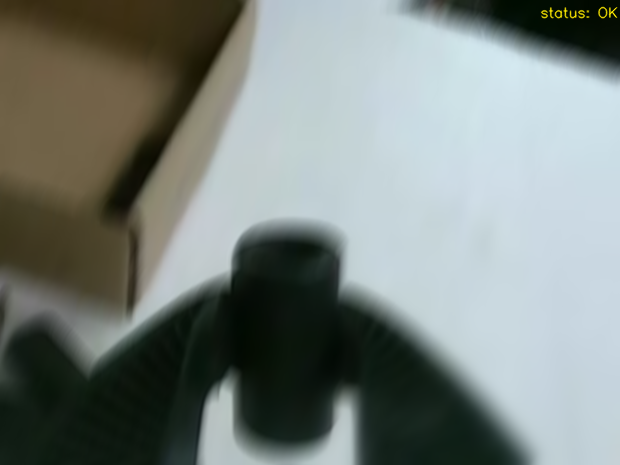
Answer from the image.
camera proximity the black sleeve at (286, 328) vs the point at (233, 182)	black sleeve at (286, 328)
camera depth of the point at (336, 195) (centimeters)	32.0
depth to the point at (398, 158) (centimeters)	34.8
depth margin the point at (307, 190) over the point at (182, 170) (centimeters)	5.4
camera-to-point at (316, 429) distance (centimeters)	12.5
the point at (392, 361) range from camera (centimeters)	10.7
